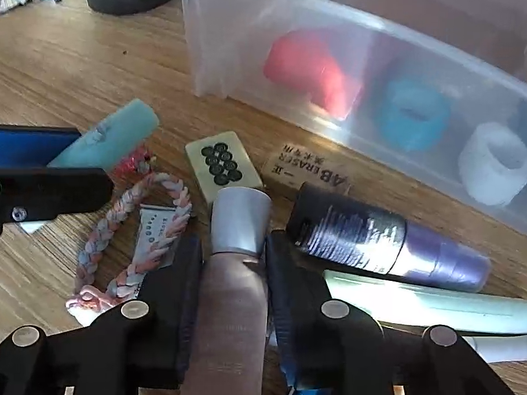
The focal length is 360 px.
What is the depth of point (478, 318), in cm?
10.2
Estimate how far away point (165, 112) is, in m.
0.195
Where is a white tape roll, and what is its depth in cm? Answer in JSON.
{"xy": [495, 163], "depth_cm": 12.3}
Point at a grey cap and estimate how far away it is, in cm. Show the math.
Position in the image: (241, 209)
Endpoints: (211, 218), (268, 224)
Size in pixels = √((268 - 211)² + (224 - 218)²) = 57 px
Actual size ≈ 1.9 cm
Depth = focal length × actual size / size in pixels = 360 × 1.9 / 57 = 12.0 cm
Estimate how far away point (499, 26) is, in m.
0.195
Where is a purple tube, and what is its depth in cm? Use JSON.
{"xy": [334, 228], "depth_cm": 11.8}
